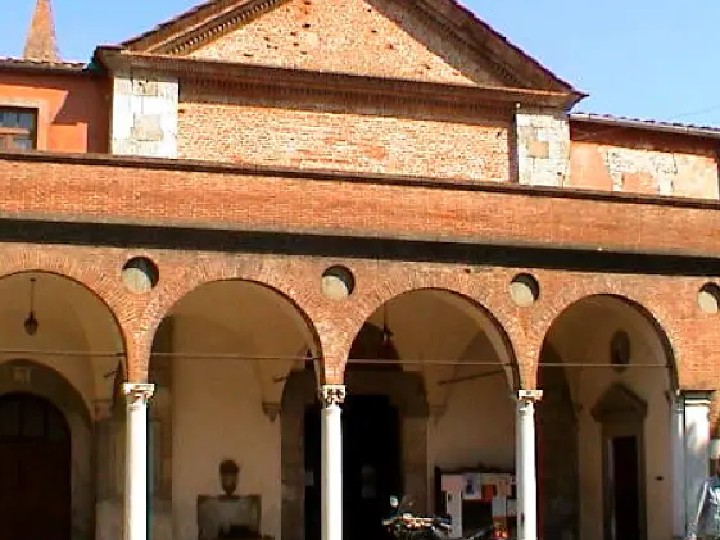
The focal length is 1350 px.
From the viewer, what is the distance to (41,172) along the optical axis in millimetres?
16950

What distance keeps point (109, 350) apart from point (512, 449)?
275 inches

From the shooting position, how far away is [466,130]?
22.8 metres

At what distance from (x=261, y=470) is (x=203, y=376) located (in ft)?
5.55

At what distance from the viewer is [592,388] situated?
70.7 feet

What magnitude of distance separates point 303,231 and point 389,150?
4942 millimetres

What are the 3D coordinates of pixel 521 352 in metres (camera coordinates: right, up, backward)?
(2.20, -1.12, -18.42)

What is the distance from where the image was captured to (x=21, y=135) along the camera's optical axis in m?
20.9

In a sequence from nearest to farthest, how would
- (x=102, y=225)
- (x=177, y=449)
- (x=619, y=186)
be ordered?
1. (x=102, y=225)
2. (x=177, y=449)
3. (x=619, y=186)

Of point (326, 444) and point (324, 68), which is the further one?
point (324, 68)

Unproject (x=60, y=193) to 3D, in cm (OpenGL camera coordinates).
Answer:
(-377, 97, -1695)

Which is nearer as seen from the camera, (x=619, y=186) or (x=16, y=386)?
(x=16, y=386)

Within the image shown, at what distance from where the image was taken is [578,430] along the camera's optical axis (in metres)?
21.8

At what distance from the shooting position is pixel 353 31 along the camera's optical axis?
22346mm

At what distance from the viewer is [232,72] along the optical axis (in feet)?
69.9

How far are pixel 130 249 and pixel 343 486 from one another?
6.46 m

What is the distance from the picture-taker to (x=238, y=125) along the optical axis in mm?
21413

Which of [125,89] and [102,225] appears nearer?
[102,225]

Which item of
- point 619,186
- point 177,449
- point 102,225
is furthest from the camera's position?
point 619,186

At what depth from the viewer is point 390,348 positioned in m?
21.5

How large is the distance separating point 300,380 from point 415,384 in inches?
78.0

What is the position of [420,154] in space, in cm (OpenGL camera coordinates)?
(100, 191, -2232)

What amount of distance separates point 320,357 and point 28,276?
12.7 ft
